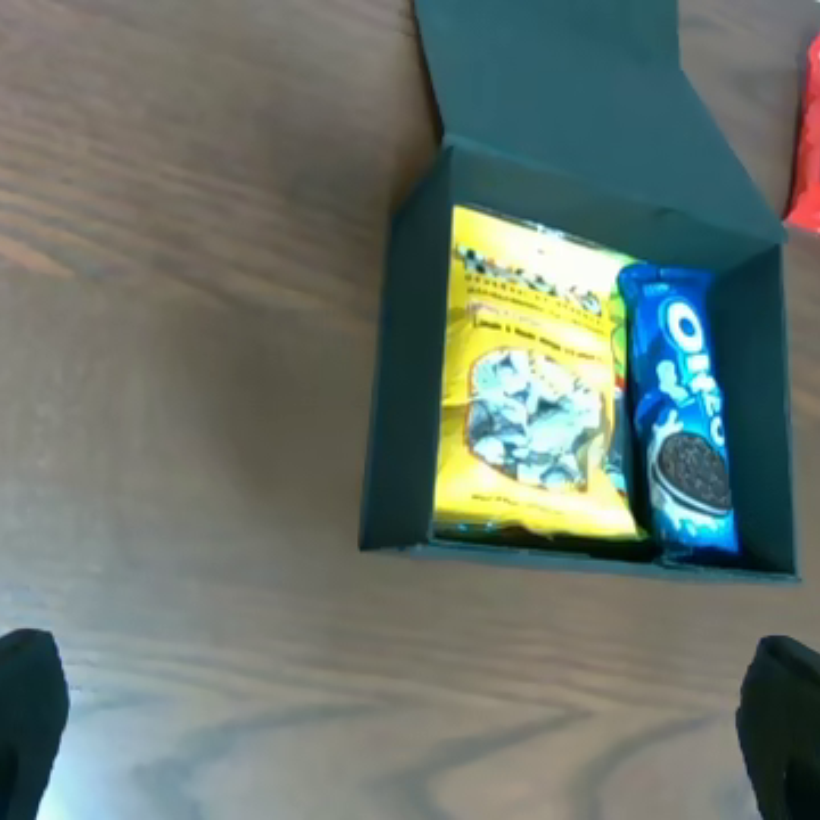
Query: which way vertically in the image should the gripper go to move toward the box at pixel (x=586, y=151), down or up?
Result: Up
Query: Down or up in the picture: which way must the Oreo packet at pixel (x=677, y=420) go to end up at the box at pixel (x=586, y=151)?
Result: Up
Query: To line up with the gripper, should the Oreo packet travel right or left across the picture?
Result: Left
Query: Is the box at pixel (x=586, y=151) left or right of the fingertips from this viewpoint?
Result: Right
